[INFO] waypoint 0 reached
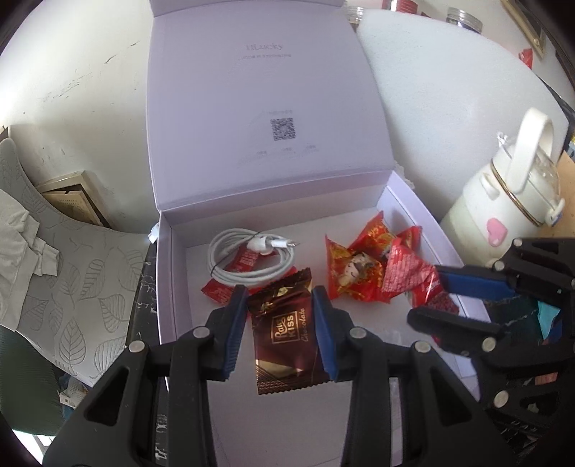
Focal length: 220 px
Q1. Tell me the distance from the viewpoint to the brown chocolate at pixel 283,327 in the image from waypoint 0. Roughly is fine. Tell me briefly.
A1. 11 centimeters from the camera.

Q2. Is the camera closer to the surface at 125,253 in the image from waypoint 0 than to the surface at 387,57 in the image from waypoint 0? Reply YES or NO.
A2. NO.

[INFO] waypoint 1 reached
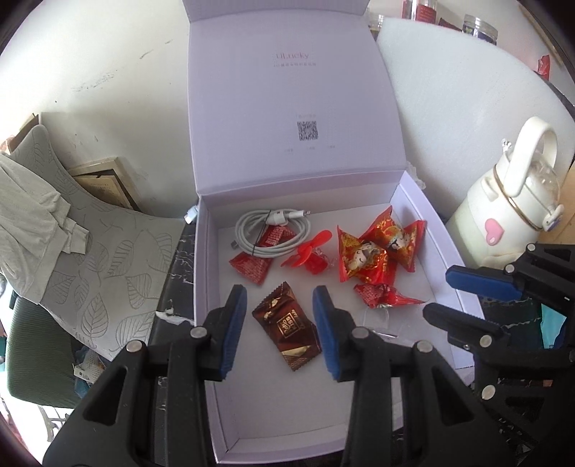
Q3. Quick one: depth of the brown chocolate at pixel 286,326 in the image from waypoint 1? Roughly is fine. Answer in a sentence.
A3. It's about 17 centimeters away.

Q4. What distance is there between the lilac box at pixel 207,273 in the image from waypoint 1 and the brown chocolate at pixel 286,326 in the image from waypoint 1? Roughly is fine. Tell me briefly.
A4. About 8 centimeters apart.

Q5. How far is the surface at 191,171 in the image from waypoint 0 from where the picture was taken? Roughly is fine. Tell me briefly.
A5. Looks like 16 centimeters.

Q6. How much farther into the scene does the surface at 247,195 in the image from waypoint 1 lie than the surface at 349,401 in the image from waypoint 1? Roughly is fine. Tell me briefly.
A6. by 7 centimeters

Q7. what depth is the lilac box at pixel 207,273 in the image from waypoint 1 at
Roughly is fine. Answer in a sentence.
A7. The camera is 18 centimeters from the lilac box at pixel 207,273 in the image from waypoint 1.

